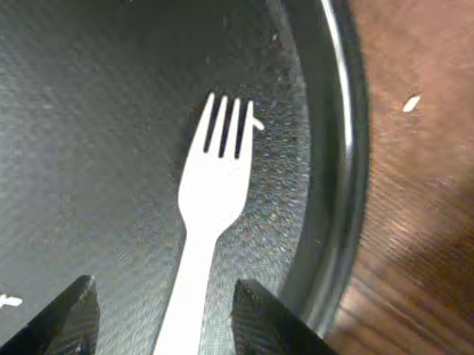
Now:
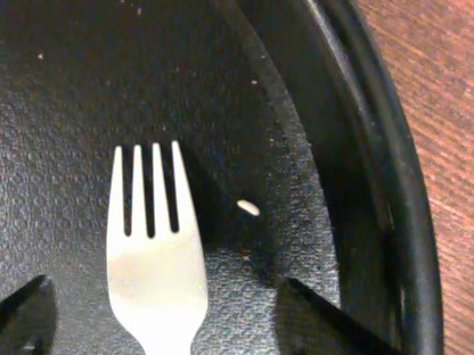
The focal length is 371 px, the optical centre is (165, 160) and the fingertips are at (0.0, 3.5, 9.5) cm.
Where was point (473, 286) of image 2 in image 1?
[395, 149]
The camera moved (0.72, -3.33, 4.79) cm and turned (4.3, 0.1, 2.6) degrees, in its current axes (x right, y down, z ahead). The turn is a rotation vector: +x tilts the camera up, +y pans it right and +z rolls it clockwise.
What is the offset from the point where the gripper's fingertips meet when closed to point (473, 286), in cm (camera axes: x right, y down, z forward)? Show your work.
Same point in image 1: (395, 149)
Lens distortion: small
Corrected for the turn = (395, 149) rotated by (-4.3, -0.1, -2.6) degrees = (394, 166)
Disparity in y = 166 - 286 = -120 px
Pixels from centre = 166 - 160 = 6 px
Depth = (focal length × move down - pixels from centre × move ahead) / disparity = (371 × (-3.33) - 6 × 4.79) / (-120) = (-1235.43 - 28.74) / (-120) = -1264.17 / (-120) = 10.5 cm
Right of the camera = (x - centre x) × depth / focal length = (473 - 165) × 10.5 / 371 = 8.7 cm
Down from the camera = (y - centre y) × depth / focal length = (286 - 160) × 10.5 / 371 = 3.6 cm
Offset = (right, down, depth) - fingertips = (8.7, 3.6, 10.5) - (0.0, 3.5, 9.5) = (8.7, 0.1, 1.0) cm
Would closing now pinch that exact spot? no
